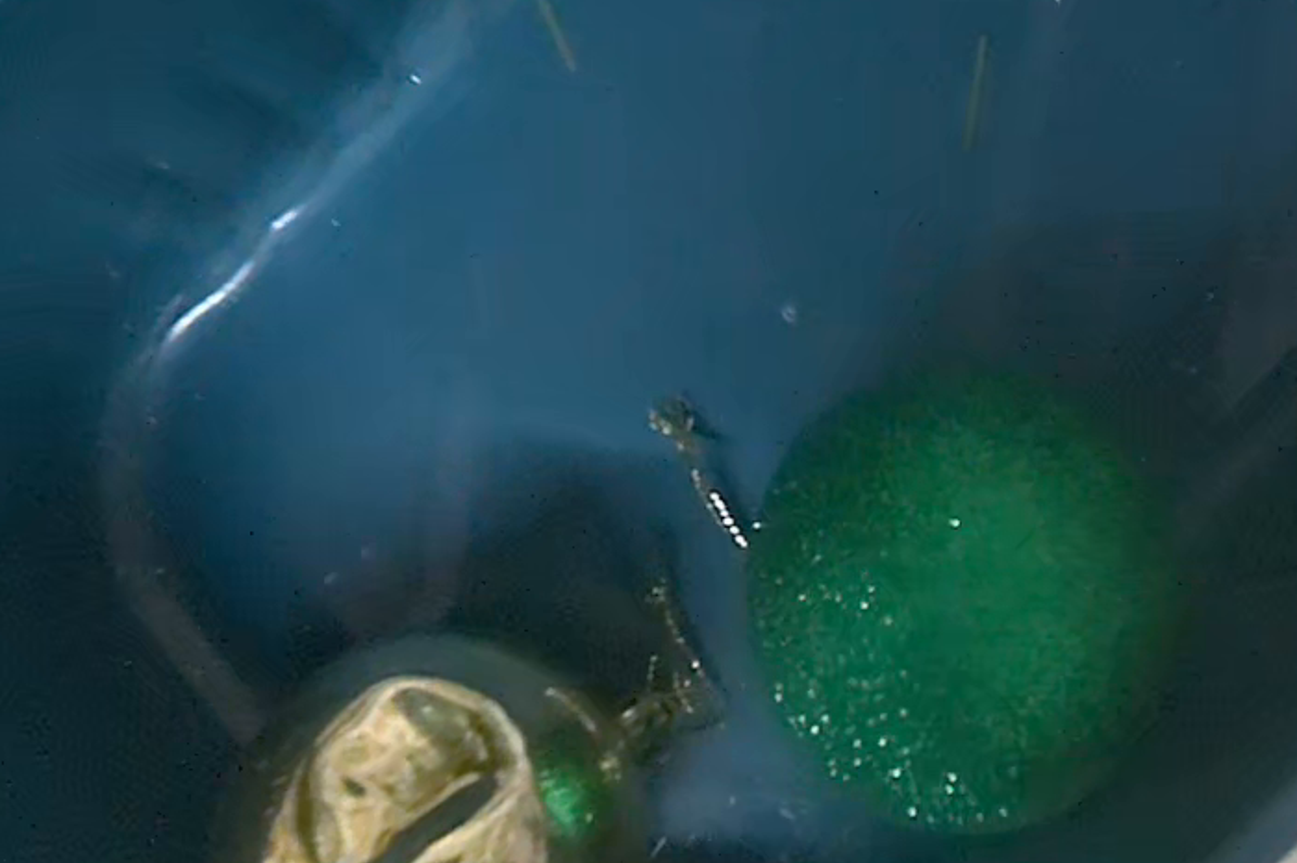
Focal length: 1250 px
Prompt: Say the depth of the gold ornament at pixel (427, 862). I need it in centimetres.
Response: 15.3 cm

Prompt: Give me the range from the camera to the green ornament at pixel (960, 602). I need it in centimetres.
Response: 14.7 cm

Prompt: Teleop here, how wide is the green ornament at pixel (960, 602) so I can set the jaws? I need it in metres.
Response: 0.054 m

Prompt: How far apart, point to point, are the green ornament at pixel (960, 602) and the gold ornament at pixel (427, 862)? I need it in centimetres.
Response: 7.2 cm

